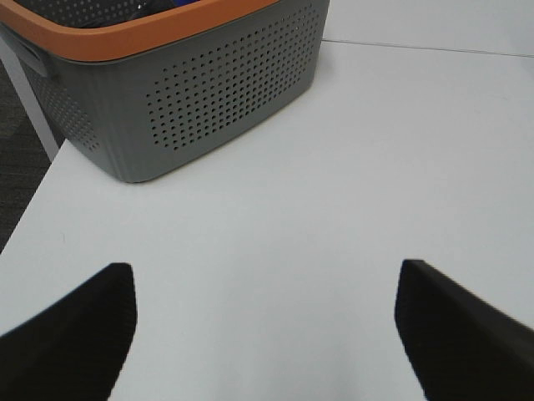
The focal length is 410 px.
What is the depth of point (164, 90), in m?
0.397
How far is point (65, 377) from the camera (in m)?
0.081
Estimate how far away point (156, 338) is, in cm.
35.9
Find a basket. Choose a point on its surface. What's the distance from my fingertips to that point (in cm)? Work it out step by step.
Where the fingertips would meet: at (265, 290), depth ≈ 12.1 cm
Basket: at (217, 92), depth ≈ 44.9 cm
Forward = object depth − fingertip depth = 44.9 − 12.1 = 32.8 cm
Right of the fingertips ≈ -5.2 cm
Down from the fingertips ≈ -13.0 cm
Straight-line distance = √(forward² + right² + down²) = √(32.8² + (-5.2)² + (-13.0)²) = 35.7 cm
